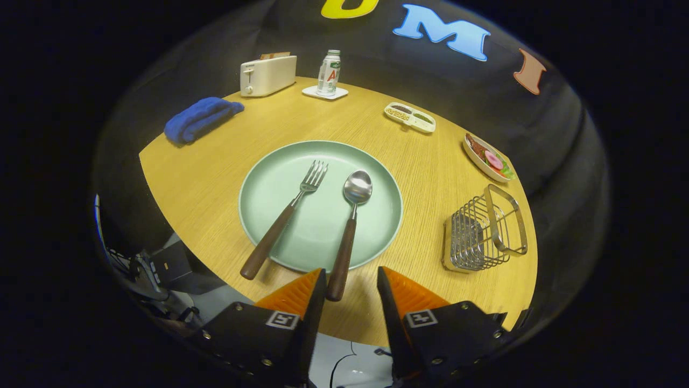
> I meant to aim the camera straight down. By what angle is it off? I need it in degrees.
36°.
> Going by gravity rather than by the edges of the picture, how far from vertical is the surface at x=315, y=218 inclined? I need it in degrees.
89°.
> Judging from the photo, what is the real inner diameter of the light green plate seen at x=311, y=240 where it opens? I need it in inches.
7.7 in.
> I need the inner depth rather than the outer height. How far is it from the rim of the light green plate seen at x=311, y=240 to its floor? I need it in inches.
0.9 in.
